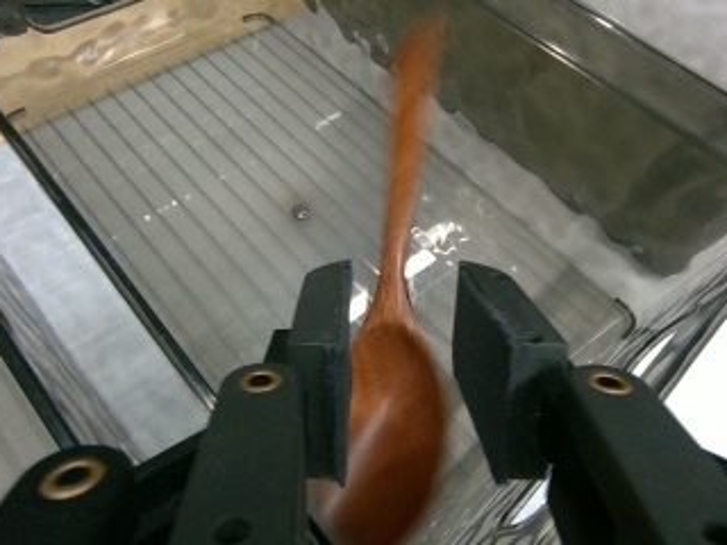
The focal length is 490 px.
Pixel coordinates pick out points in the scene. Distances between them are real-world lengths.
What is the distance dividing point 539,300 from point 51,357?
18.2 centimetres

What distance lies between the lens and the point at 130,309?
7.15 inches

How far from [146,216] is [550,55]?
0.17 metres

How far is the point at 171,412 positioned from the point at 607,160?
18.3 centimetres

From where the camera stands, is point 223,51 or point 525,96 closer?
point 525,96

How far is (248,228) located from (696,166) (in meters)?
0.17

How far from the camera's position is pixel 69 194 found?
0.21 m

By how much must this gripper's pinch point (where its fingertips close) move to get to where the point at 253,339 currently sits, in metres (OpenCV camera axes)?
(-0.050, 0.017, 0.070)

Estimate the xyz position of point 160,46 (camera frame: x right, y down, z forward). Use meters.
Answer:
(-0.103, -0.114, 0.247)

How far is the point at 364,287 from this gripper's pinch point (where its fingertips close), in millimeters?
84

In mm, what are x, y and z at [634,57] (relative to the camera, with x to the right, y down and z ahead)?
(93, -74, 168)

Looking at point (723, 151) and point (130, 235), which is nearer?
point (723, 151)

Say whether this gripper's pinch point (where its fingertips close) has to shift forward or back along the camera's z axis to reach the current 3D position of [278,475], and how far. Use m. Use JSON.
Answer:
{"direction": "back", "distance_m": 0.060}

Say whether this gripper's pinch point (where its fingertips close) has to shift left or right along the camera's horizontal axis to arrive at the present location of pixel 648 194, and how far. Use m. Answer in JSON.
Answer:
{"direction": "right", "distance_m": 0.096}

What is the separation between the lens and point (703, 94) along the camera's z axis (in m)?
0.16

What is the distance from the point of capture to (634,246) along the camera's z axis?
20.1 centimetres

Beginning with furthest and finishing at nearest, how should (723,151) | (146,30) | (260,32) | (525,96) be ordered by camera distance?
(260,32), (146,30), (525,96), (723,151)

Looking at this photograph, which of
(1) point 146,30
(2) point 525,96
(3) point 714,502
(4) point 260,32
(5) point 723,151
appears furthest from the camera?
(4) point 260,32

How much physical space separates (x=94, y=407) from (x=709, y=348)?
23.4 cm

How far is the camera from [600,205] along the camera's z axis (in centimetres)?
20.1

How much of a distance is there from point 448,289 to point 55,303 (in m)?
0.15

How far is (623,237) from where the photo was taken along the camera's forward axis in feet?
0.66

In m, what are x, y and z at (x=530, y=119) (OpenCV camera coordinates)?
(0.069, -0.063, 0.203)

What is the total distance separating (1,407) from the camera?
0.527 ft

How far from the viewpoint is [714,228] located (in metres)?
0.17

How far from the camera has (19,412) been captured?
0.16 metres

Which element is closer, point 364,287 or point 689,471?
point 689,471
